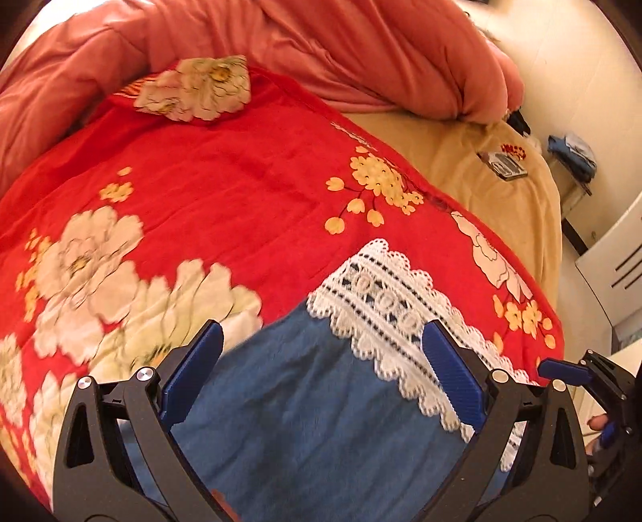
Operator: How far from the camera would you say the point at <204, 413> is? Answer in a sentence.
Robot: The depth of the point at <204, 413> is 0.106 m.
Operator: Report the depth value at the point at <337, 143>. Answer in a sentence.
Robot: The distance from the camera to the point at <337, 143> is 0.257 m.
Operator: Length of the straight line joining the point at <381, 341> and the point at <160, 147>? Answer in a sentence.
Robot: From the point at <381, 341> to the point at <160, 147> it is 0.310 m.
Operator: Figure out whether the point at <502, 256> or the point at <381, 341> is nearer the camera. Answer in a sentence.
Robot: Of the two, the point at <381, 341> and the point at <502, 256>, the one nearest the camera is the point at <381, 341>.
